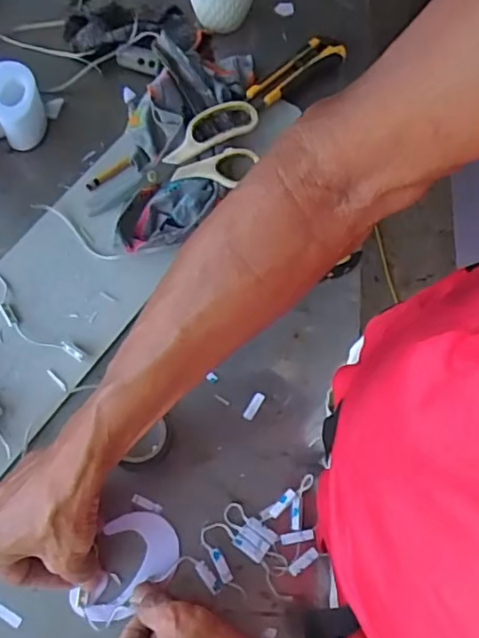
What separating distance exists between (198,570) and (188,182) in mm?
352

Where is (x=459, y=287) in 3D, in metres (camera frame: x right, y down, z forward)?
(0.142, -0.020, 0.382)

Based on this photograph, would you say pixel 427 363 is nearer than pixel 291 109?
Yes

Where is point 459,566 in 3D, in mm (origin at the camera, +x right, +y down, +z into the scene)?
(99, 112, 265)

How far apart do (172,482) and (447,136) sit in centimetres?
34.2

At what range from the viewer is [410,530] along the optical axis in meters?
0.289

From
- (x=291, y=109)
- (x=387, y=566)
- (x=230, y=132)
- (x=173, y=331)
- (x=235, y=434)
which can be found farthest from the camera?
(x=291, y=109)

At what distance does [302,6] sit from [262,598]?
2.156ft

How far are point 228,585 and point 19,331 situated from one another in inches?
10.97

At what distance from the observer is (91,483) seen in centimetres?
36.4

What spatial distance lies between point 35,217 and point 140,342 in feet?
0.957

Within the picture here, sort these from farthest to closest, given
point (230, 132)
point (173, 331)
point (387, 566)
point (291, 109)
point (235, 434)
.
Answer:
point (291, 109), point (230, 132), point (235, 434), point (173, 331), point (387, 566)

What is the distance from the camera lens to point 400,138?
27.0 centimetres

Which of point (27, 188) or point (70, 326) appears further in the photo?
point (27, 188)

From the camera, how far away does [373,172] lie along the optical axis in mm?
296

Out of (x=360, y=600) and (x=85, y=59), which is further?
(x=85, y=59)

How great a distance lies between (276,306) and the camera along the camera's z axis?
1.126 ft

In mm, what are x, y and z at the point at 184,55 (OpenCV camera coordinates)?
(-58, -276, 623)

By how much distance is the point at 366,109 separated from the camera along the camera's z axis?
0.283 metres

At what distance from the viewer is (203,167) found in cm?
58.3

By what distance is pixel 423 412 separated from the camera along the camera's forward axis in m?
0.296

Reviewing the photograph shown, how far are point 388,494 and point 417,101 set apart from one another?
0.627 ft

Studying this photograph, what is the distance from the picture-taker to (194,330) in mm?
335
